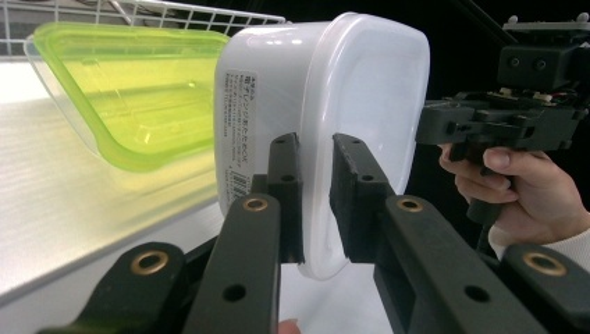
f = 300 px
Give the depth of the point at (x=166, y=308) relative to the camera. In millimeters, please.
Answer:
51 mm, roughly.
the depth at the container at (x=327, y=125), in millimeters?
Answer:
It's 119 mm away.
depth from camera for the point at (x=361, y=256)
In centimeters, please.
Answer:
Roughly 8.9 cm.
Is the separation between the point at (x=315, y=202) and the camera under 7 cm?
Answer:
no
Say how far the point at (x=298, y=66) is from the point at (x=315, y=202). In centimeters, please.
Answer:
Somewhere around 5.8 cm.
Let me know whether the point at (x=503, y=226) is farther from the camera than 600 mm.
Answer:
no
